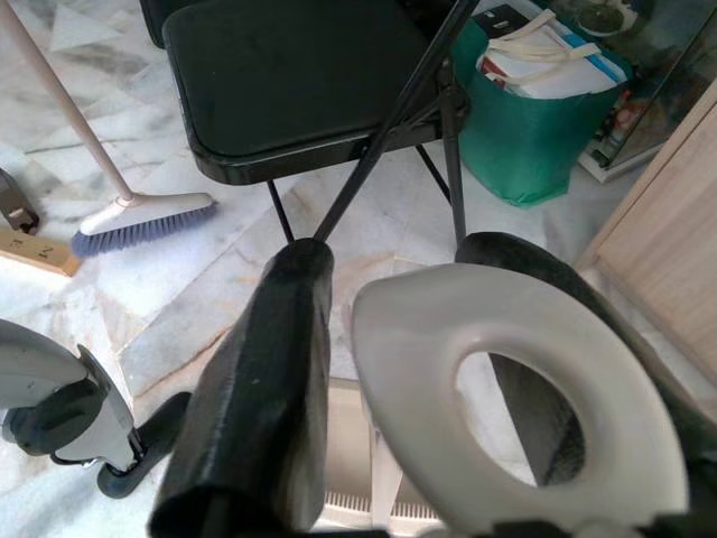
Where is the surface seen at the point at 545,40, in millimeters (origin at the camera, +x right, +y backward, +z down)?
(357, -874, -435)

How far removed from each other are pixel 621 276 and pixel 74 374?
0.845 meters

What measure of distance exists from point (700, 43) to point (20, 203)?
1341 mm

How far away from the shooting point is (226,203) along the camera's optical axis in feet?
3.309

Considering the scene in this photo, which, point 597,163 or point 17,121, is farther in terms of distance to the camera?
point 17,121

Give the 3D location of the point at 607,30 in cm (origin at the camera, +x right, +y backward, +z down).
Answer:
(50.6, -92.4, -48.1)

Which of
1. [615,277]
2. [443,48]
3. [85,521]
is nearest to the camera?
[443,48]

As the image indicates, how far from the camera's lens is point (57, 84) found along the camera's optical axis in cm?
53.7

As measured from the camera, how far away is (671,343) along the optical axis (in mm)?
801

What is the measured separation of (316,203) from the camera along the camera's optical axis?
1008 millimetres

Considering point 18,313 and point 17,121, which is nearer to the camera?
point 18,313

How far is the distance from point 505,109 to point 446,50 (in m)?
0.397

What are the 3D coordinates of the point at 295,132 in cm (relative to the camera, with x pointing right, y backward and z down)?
(-8.1, -56.1, -16.4)

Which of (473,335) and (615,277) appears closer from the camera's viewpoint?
(473,335)

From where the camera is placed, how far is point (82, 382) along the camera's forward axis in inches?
18.32

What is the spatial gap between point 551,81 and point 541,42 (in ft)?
0.368

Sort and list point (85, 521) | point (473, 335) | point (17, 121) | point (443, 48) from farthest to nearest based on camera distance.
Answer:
point (17, 121), point (85, 521), point (443, 48), point (473, 335)

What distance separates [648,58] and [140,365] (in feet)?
3.727

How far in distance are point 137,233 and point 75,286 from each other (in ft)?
0.600

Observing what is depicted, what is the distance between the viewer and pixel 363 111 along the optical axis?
0.582 meters

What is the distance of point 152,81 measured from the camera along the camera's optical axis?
123.1 centimetres

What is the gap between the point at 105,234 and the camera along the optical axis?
0.813m

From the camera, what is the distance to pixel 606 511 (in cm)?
6.3
